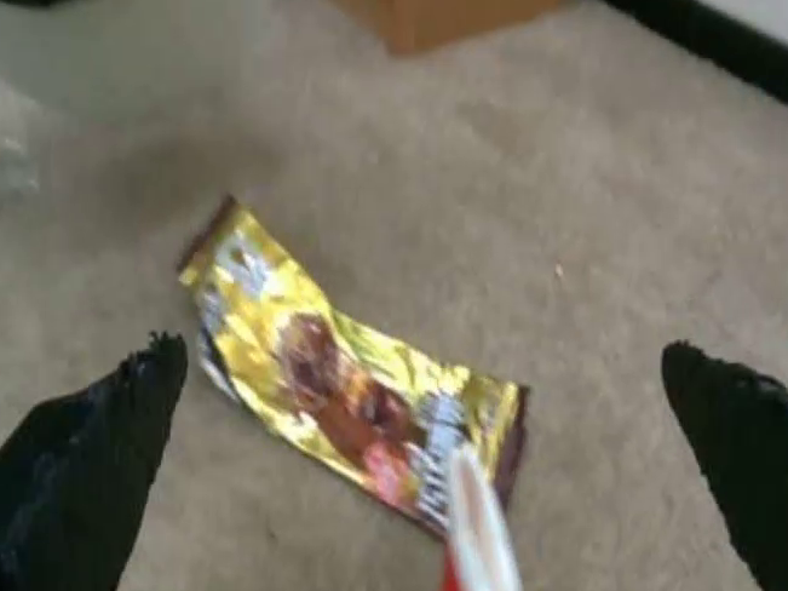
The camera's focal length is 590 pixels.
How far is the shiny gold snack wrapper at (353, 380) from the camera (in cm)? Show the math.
Physical size ~ 20.0 cm
Opposite edges: (181, 269), (512, 483)
Apparent size = sqrt((512 - 181)**2 + (483 - 269)**2) = 394 px
Distance = focal length * physical size / apparent size = 590 * 20.0 / 394 = 29.9 cm
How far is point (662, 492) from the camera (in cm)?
33.7
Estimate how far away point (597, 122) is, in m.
0.602
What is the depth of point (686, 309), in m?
0.441
